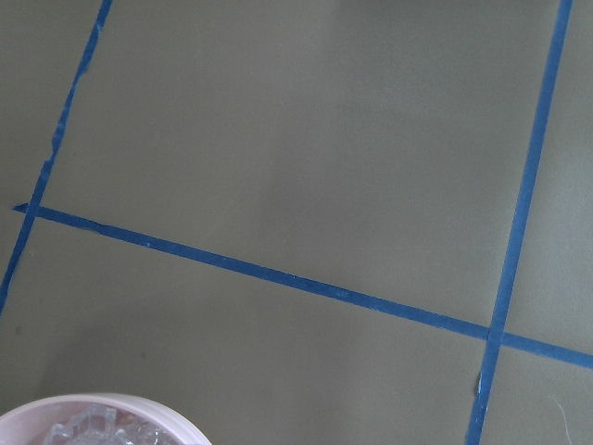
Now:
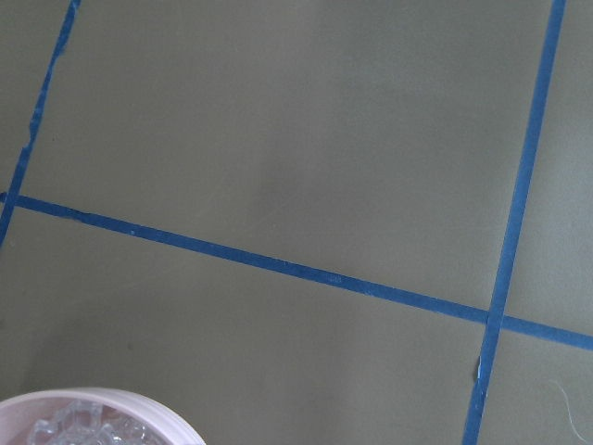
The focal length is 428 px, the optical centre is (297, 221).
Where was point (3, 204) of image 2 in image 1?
[24, 214]
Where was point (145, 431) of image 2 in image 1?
[158, 437]
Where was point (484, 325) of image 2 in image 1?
[484, 341]
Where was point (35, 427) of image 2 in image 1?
[52, 431]
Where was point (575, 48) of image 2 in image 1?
[575, 78]
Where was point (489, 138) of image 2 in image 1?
[492, 162]
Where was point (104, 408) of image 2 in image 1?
[118, 413]
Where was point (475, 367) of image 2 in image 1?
[476, 382]
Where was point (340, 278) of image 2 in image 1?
[347, 293]
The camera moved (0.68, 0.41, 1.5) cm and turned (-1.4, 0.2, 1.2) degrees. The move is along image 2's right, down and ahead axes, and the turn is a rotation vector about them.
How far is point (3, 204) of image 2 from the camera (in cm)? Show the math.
Match in image 1: (24, 214)
Lens distortion: small
Without the rotation = (24, 214) rotated by (1.4, -0.2, -1.2) degrees = (22, 209)
Disparity in x = 22 − 3 = 19 px
Pixels from centre = 22 − 297 = -275 px
Depth = (focal length × move right − pixels from centre × move ahead) / disparity = (428 × 0.68 − (-275) × 1.5) / 19 = (291.04 − (-412.5)) / 19 = 703.54 / 19 = 37.0 cm
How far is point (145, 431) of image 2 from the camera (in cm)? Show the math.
Match in image 1: (158, 437)
Lens distortion: small
Without the rotation = (158, 437) rotated by (1.4, -0.2, -1.2) degrees = (162, 427)
Disparity in x = 162 − 145 = 17 px
Pixels from centre = 162 − 297 = -135 px
Depth = (focal length × move right − pixels from centre × move ahead) / disparity = (428 × 0.68 − (-135) × 1.5) / 17 = (291.04 − (-202.5)) / 17 = 493.54 / 17 = 29.0 cm
